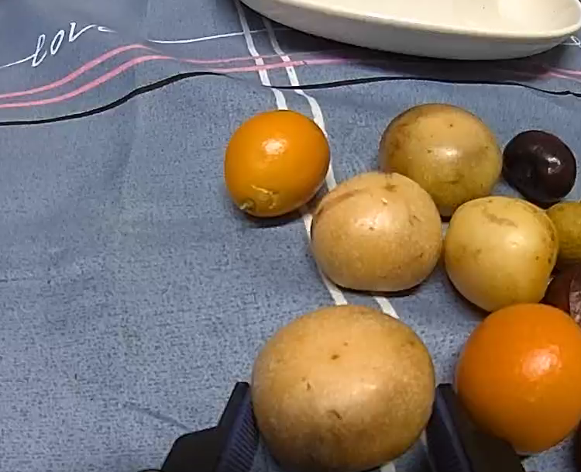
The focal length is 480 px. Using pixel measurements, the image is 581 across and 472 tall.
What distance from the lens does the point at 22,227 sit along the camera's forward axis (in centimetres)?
16.3

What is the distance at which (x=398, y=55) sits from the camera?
23.9cm

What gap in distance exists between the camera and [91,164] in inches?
7.32

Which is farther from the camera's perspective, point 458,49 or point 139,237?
point 458,49

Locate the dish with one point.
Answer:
(396, 15)

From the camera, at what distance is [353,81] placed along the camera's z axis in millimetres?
221

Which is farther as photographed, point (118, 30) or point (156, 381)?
point (118, 30)

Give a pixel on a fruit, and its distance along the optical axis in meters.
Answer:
[342, 391], 0.095 meters

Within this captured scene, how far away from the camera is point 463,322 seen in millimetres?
139

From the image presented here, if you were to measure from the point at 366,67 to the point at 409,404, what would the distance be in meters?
0.183

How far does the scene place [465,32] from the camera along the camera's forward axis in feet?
0.650

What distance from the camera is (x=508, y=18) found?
28.9 cm

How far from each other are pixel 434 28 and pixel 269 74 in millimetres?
81

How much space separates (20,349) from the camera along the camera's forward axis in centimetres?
13.1

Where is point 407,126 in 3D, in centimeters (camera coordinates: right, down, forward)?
(4.1, -4.0, 16.4)

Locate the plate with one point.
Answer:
(496, 22)

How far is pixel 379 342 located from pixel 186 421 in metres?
0.057

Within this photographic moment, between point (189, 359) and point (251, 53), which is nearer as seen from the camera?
point (189, 359)

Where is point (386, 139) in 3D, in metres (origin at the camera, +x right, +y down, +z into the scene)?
(0.034, -0.036, 0.169)

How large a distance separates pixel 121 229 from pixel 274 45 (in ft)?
0.477
